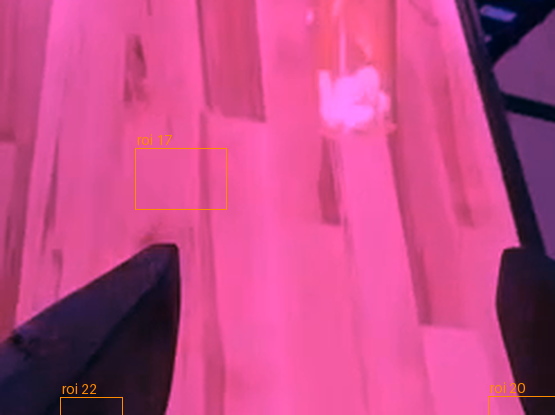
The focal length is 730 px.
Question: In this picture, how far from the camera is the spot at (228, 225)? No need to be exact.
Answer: 40 cm.

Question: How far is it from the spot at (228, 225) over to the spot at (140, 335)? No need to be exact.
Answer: 32 cm.

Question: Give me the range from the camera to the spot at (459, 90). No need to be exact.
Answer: 54 cm.

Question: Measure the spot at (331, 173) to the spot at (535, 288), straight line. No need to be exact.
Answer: 36 cm.

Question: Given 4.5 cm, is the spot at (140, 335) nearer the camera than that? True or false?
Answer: False.

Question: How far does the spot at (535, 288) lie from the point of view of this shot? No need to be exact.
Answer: 9 cm.

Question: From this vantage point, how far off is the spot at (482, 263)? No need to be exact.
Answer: 47 cm.

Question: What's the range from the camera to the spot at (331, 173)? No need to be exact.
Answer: 45 cm.

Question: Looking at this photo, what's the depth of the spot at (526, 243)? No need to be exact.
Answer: 50 cm.

